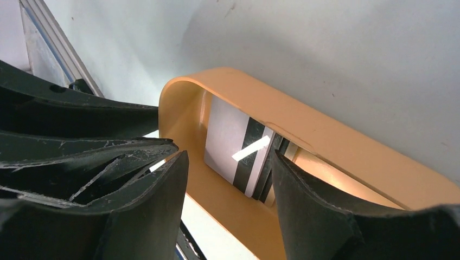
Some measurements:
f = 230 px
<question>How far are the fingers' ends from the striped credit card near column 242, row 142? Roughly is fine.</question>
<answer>23 mm.</answer>
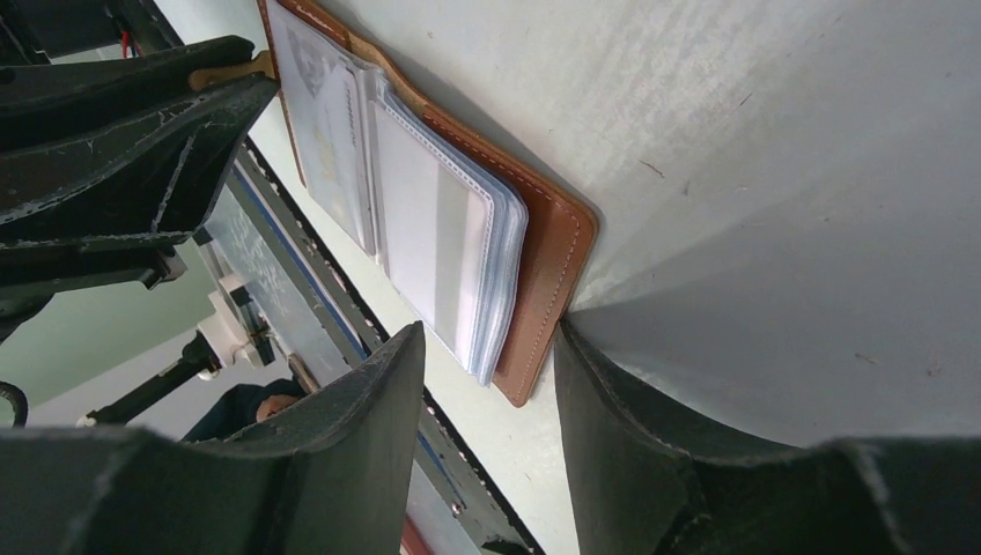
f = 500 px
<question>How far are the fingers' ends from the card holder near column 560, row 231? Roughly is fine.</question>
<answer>43 mm.</answer>
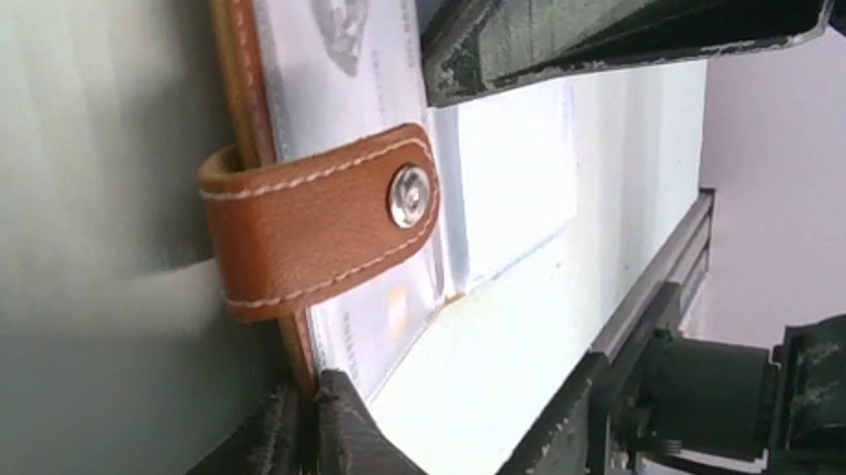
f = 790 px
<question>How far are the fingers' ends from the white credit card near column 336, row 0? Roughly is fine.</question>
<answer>70 mm.</answer>
